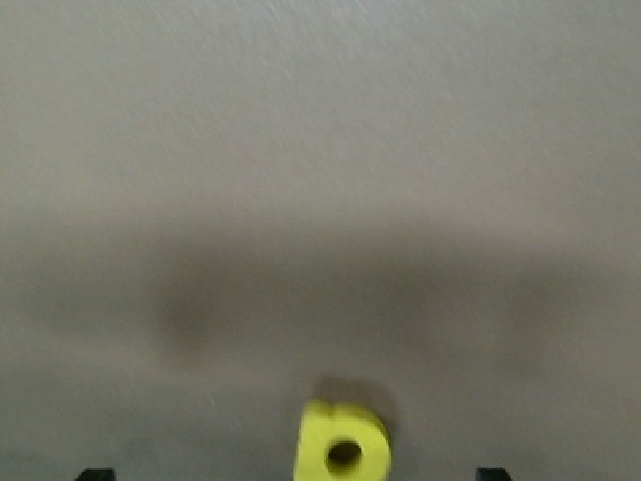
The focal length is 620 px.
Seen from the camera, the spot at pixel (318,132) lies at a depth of 0.15m.
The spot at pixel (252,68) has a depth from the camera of 0.15m.
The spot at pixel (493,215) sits 0.15m from the camera.
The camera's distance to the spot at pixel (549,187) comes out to 0.15m.
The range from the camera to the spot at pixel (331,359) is 0.16m.
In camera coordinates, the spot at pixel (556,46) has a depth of 0.15m.
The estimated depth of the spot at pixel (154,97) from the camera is 0.15m.
